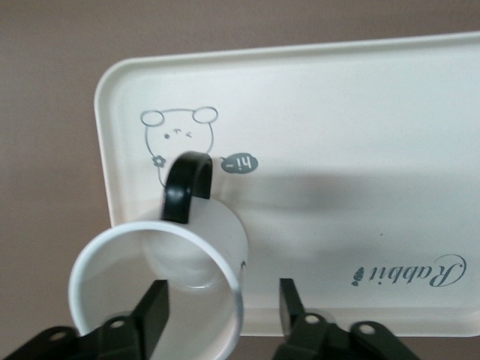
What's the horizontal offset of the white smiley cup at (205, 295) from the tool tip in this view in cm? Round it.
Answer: Left 2 cm
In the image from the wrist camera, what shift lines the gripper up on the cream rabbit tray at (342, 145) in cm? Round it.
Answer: Right 8 cm, up 9 cm
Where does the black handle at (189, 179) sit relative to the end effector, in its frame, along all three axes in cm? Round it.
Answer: Left 2 cm, up 6 cm, forward 1 cm
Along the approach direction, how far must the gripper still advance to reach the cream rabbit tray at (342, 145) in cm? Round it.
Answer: Roughly 6 cm
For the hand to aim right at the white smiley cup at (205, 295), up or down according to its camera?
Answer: Down
